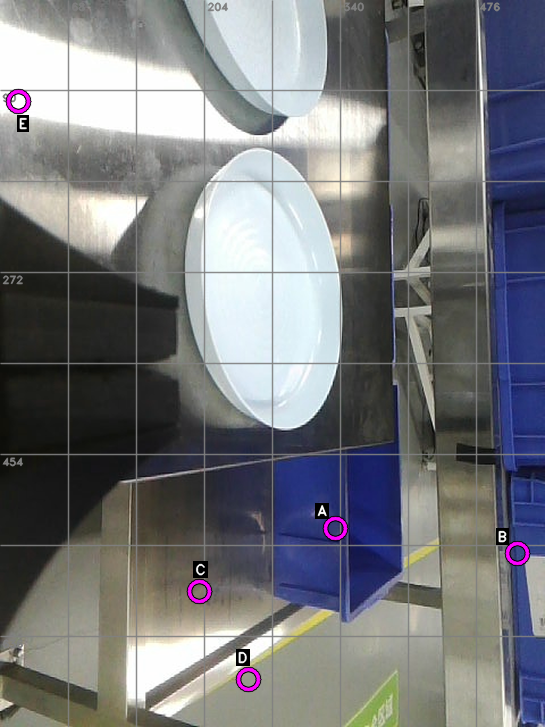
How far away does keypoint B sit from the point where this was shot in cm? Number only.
72.1
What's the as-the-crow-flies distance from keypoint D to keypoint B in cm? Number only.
108.2
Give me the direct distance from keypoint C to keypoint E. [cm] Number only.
89.3
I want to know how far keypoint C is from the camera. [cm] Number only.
97.2
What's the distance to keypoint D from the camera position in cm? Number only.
152.2
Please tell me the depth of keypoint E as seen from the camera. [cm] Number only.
23.3
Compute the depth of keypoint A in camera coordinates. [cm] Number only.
111.4
